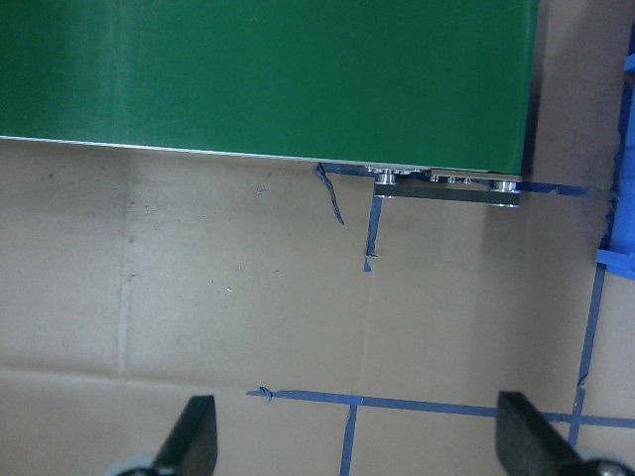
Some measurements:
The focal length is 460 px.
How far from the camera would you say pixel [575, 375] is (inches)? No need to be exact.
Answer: About 19 inches
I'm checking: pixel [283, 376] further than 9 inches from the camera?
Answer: Yep
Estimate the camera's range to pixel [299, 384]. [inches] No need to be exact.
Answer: About 19 inches
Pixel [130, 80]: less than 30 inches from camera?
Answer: Yep
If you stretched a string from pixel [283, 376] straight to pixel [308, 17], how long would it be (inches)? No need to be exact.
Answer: About 14 inches
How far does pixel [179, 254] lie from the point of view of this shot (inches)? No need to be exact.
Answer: About 19 inches
